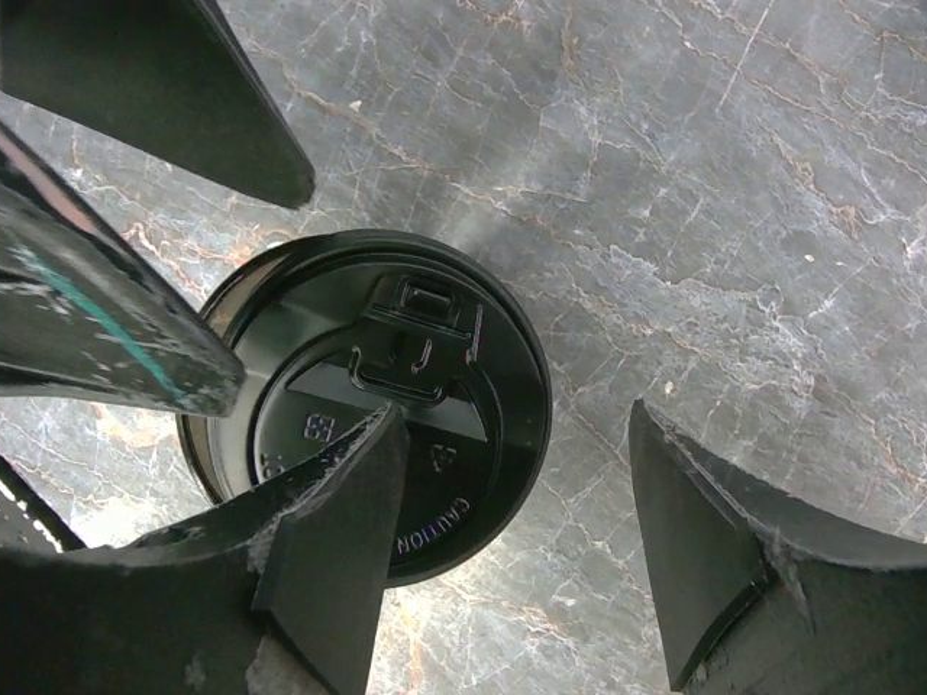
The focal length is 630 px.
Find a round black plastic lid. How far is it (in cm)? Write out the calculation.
Location: (361, 317)
Edges: (203, 311), (536, 472)
Size in the image = √((536 − 203)² + (472 − 311)²) = 370 px
Real size ≈ 9.3 cm
Depth = focal length × real size / size in the image = 630 × 9.3 / 370 = 15.8 cm
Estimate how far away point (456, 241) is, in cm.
25.1
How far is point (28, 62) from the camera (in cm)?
14.8
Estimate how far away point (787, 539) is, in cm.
7.2
